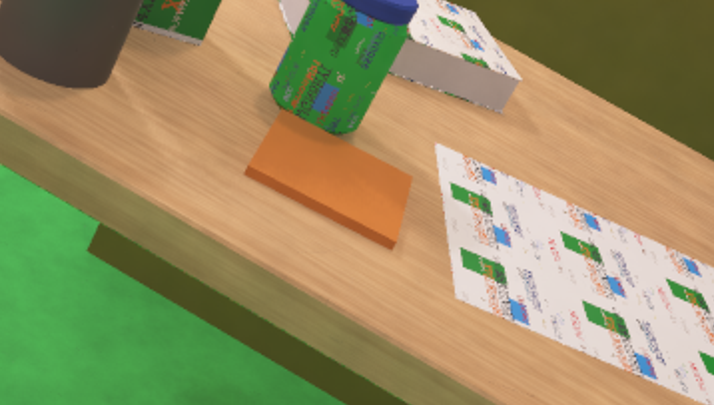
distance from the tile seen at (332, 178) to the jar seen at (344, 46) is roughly 0.091 metres
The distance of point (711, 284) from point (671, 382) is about 0.188 metres.
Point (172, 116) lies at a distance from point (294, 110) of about 0.099 metres.
